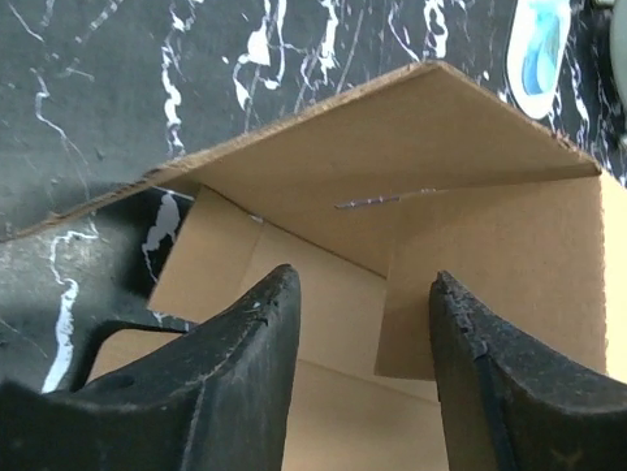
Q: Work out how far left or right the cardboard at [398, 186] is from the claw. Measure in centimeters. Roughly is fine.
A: right: 1 cm
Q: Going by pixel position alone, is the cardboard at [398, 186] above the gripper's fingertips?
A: yes
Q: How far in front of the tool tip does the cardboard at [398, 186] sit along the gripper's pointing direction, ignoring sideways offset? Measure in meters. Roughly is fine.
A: 0.04 m
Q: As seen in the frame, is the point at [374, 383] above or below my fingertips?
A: below
